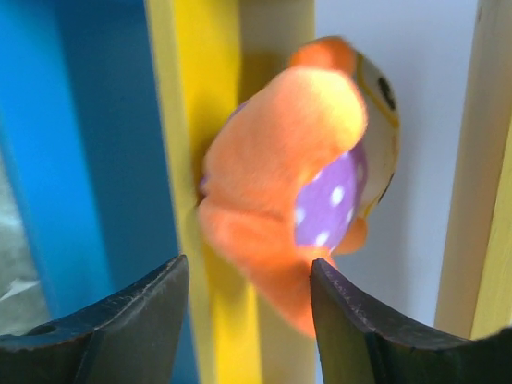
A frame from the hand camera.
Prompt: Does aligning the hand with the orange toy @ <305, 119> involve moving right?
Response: yes

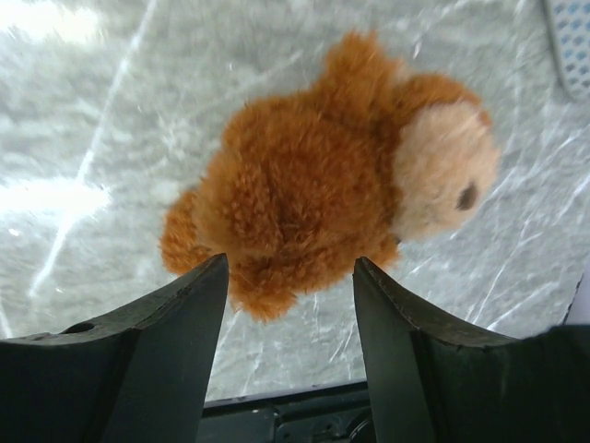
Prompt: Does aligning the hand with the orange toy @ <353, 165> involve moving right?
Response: yes

